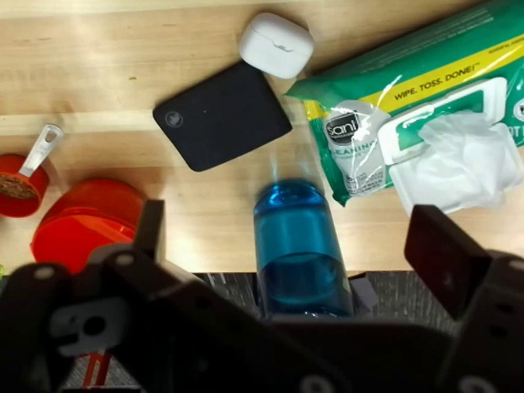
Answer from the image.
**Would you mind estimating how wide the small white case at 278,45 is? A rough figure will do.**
~63 millimetres

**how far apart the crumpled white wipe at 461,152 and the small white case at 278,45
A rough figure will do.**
~187 millimetres

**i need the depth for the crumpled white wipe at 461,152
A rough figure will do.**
~396 millimetres

